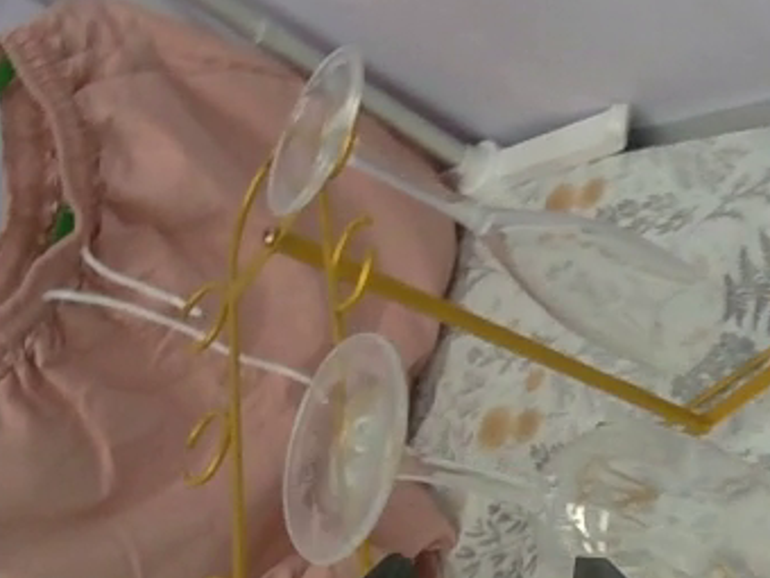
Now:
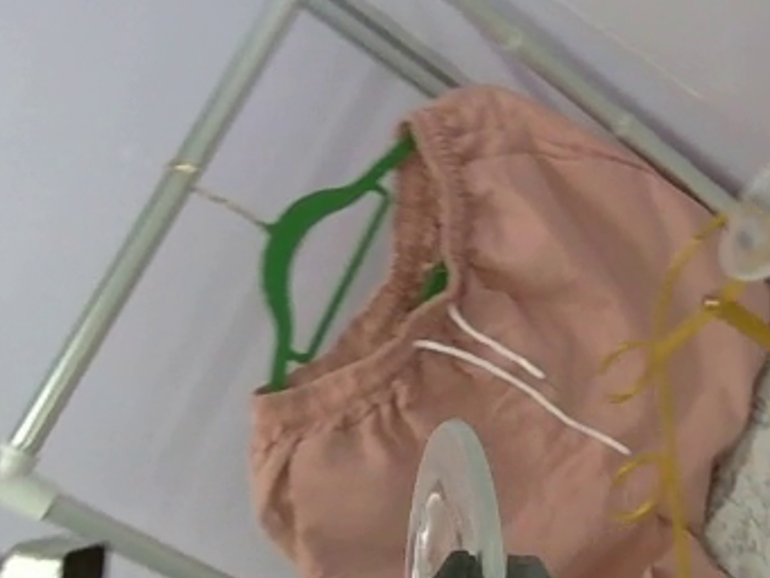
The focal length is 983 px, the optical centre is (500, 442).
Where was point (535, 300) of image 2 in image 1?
[184, 232]
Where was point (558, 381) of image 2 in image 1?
[222, 316]
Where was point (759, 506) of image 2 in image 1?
[456, 417]
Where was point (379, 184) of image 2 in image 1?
out of view
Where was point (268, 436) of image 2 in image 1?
out of view
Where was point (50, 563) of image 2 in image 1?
out of view
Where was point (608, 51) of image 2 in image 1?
out of view
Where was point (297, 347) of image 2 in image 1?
out of view
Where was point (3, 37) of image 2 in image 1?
out of view
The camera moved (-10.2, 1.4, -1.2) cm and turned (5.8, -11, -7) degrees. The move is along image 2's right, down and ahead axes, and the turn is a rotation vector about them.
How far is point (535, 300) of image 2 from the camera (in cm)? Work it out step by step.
In image 1: (184, 232)
Lens distortion: small
Without the rotation = (184, 232) rotated by (-5.8, 11, 7) degrees = (406, 317)
Parallax in x = 406 - 535 = -129 px
Pixels from centre = 406 - 500 = -94 px
Depth = (focal length · move right - pixels from centre · move ahead) / parallax = (983 · (-10.2) - (-94) · (-1.2)) / (-129) = (-10026.6 - 112.8) / (-129) = -10139.4 / (-129) = 78.6 cm
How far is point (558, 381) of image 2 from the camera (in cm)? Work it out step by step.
In image 1: (222, 316)
Lens distortion: small
Without the rotation = (222, 316) rotated by (-5.8, 11, 7) degrees = (429, 398)
Parallax in x = 429 - 558 = -129 px
Pixels from centre = 429 - 500 = -71 px
Depth = (focal length · move right - pixels from centre · move ahead) / parallax = (983 · (-10.2) - (-71) · (-1.2)) / (-129) = (-10026.6 - 85.2) / (-129) = -10111.8 / (-129) = 78.4 cm
